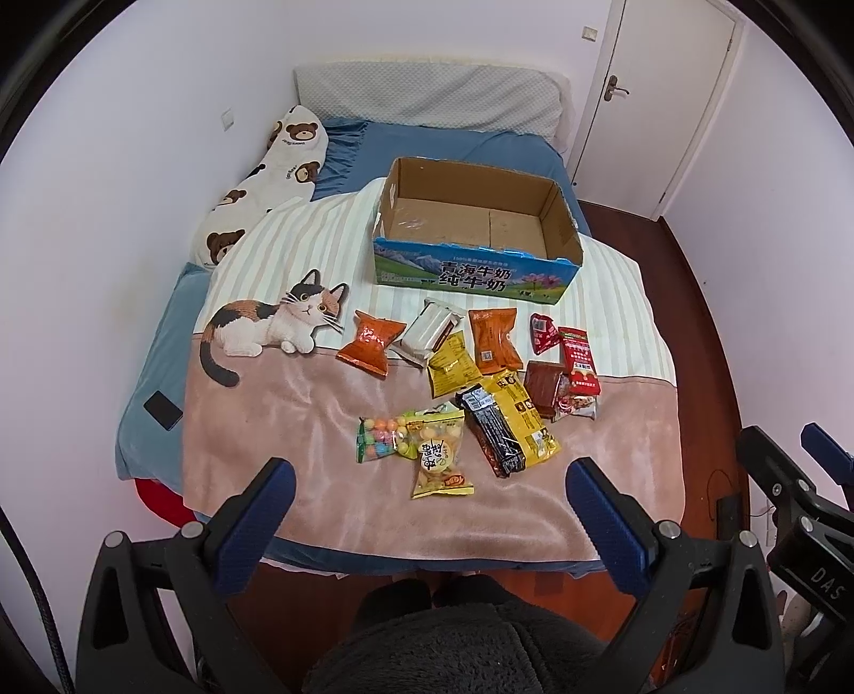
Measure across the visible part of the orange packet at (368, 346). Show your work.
Real span ≈ 8.4 cm
Endpoints: (360, 368), (379, 318)
Span in pixels = √((379 - 360)² + (368 - 318)²) = 53 px
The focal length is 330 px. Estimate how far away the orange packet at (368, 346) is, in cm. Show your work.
Distance from the camera = focal length × real span / span in pixels = 330 × 8.4 / 53 = 52.3 cm
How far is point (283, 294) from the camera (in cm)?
54.2
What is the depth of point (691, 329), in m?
1.455
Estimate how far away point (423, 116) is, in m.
1.429
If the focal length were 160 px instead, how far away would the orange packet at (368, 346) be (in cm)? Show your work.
Distance from the camera = focal length × real span / span in pixels = 160 × 8.4 / 53 = 25.4 cm
